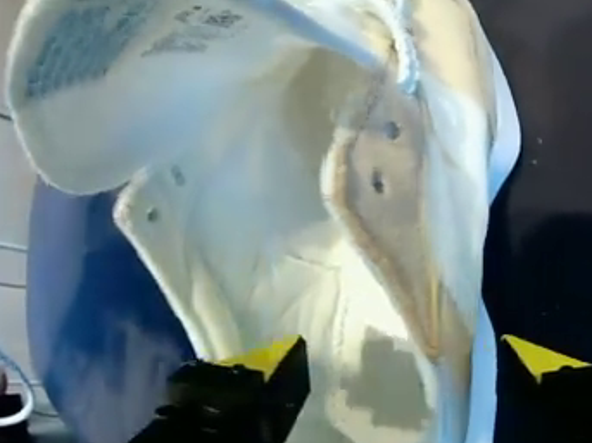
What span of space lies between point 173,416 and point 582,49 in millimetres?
221

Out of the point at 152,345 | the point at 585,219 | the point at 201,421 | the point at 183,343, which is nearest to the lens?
the point at 201,421

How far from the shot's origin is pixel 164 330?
277mm

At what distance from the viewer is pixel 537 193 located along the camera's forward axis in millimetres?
135

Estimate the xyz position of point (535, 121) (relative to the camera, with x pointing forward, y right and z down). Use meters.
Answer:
(0.138, 0.109, -0.048)

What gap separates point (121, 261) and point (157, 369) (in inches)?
4.35

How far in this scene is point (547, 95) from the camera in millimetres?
135

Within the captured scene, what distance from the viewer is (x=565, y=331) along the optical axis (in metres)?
0.12

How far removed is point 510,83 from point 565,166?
5.1 cm

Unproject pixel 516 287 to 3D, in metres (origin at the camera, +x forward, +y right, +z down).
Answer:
(0.136, 0.095, 0.030)

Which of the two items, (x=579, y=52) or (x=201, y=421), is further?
(x=579, y=52)

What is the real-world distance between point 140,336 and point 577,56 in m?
0.38

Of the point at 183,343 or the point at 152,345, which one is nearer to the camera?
the point at 183,343

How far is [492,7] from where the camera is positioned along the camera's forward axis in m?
0.16

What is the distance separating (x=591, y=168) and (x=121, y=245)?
0.38 m

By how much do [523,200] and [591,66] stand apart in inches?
3.19

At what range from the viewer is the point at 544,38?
0.14m

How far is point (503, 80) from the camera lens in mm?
144

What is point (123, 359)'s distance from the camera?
32.1 centimetres

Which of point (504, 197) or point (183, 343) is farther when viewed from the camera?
point (183, 343)

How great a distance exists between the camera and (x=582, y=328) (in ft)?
0.38

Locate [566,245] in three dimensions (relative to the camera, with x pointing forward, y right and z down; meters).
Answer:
(0.125, 0.115, 0.012)

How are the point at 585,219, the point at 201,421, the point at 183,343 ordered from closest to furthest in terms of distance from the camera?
the point at 201,421, the point at 585,219, the point at 183,343
